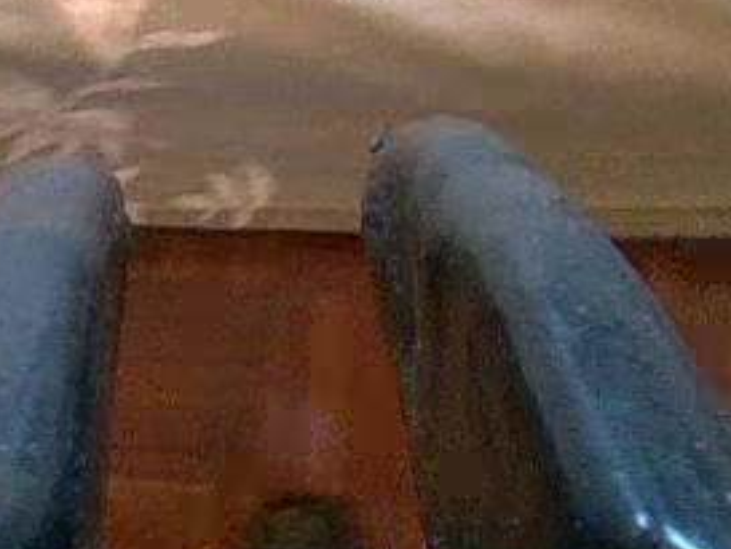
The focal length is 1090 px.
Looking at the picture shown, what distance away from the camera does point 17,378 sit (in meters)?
0.059

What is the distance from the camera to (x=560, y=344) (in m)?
0.065

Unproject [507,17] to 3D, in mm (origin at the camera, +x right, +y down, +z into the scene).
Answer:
(42, -80, 338)

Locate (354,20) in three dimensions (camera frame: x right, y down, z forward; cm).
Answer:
(-0.5, -8.0, 33.8)

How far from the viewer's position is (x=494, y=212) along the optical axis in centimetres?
7.7

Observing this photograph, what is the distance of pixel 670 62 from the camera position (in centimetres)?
35.3

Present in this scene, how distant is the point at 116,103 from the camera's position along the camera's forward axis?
1.240ft

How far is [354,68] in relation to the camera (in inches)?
14.00

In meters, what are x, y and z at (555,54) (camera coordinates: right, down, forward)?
(0.059, -0.070, 0.349)

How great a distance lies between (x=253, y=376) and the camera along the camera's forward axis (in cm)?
71.5

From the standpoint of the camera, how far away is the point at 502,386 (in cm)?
6.8

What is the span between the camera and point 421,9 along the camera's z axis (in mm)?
335
